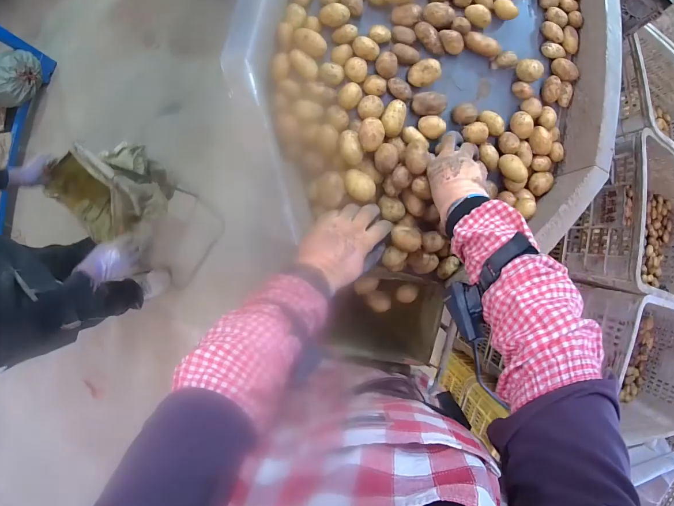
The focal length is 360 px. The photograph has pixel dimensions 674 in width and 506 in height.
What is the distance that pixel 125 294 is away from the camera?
1.06 meters

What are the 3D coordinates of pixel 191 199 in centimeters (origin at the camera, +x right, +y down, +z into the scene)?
(-57.8, -21.7, 132.8)

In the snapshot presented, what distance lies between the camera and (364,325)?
0.93 meters

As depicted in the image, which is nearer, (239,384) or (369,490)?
(369,490)

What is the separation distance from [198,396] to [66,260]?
0.98 metres

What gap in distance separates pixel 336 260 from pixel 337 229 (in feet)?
0.14

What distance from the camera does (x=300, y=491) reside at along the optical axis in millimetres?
190

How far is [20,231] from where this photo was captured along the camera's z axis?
4.152ft

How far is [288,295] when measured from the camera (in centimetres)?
41.1

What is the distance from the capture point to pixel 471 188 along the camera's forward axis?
16.98 inches

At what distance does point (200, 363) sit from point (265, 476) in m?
0.13

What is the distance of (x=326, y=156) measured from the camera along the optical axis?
508mm

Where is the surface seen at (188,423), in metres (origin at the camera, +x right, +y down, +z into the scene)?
(-0.115, 0.137, 0.243)

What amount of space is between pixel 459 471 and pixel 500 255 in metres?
0.21

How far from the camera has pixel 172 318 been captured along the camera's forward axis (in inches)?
54.79

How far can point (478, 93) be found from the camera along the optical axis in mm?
507

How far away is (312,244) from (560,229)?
379mm

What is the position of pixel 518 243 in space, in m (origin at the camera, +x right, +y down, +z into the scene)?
(0.181, -0.010, 0.322)

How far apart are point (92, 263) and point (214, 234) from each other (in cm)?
81.1
